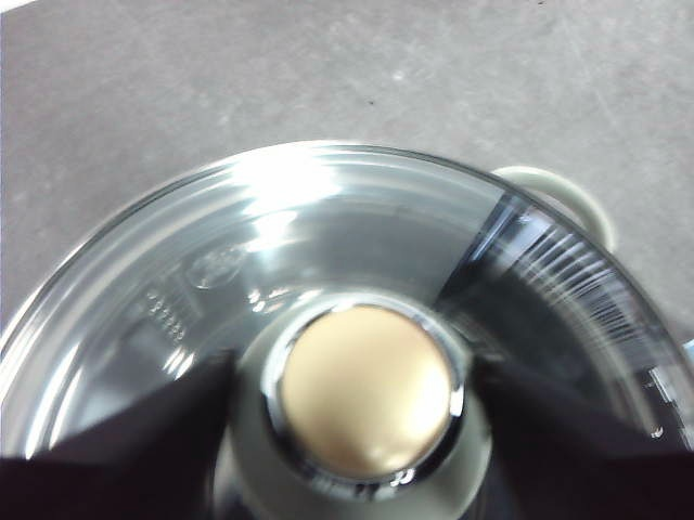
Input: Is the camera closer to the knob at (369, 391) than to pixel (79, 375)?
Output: Yes.
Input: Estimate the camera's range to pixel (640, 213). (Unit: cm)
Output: Around 37.0 cm.
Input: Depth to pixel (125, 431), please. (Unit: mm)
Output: Around 86 mm.
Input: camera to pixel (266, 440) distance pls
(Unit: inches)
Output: Around 4.4 in.
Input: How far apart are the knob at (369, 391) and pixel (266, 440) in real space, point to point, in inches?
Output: Around 1.0 in.
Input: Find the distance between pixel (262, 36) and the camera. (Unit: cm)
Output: Around 45.0 cm.
